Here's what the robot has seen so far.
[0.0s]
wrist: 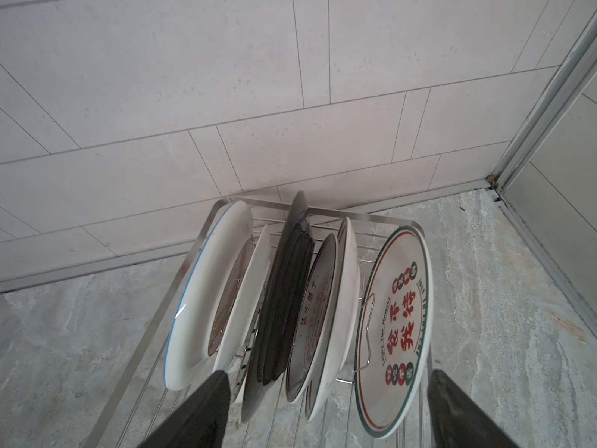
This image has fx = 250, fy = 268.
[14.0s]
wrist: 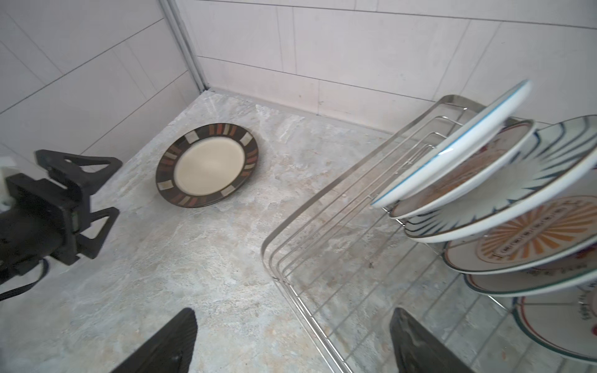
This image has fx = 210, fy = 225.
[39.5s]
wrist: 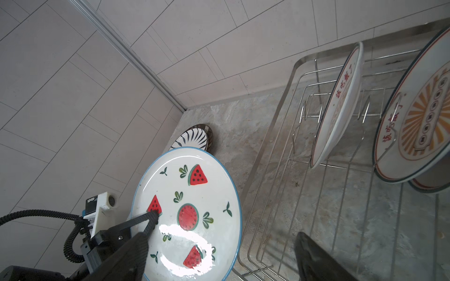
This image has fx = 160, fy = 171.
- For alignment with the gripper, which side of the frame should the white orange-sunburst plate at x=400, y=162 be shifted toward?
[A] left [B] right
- A
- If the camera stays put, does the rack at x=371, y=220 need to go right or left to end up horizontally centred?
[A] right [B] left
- B
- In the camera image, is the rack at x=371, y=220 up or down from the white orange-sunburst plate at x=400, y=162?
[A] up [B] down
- B
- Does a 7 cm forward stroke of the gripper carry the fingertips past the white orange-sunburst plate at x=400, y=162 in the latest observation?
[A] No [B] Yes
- A
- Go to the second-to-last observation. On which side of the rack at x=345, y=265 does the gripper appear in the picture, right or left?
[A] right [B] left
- B
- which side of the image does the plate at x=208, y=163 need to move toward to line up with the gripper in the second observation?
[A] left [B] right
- B
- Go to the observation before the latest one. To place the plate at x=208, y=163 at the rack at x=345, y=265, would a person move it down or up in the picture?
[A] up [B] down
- B
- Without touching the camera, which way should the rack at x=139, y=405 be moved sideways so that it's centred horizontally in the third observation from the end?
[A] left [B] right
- B
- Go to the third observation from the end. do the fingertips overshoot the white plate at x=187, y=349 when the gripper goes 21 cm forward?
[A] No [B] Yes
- B
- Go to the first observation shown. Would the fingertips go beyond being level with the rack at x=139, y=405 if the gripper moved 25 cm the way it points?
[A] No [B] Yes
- B
